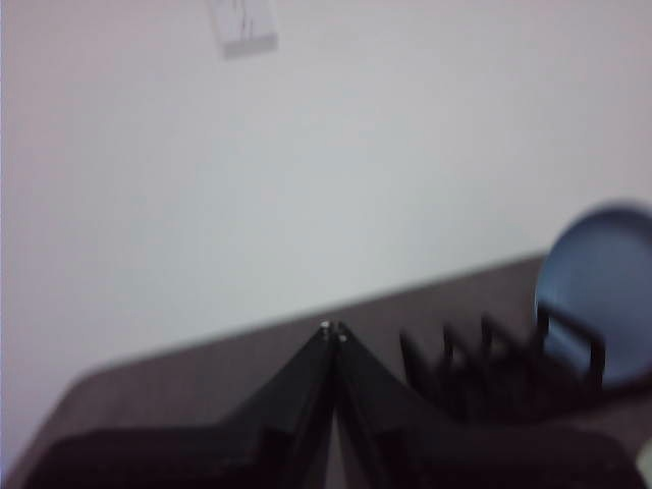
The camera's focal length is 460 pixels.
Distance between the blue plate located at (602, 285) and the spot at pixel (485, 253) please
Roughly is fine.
approximately 0.36 metres
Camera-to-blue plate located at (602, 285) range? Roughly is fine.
approximately 0.51 metres
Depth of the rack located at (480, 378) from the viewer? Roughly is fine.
approximately 0.52 metres
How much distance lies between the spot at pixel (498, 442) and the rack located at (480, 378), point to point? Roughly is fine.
approximately 0.50 metres
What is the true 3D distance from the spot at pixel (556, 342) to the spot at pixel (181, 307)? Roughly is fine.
approximately 0.57 metres
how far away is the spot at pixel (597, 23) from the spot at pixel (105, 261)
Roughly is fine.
approximately 0.93 metres
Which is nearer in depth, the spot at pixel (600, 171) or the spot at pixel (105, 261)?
the spot at pixel (105, 261)
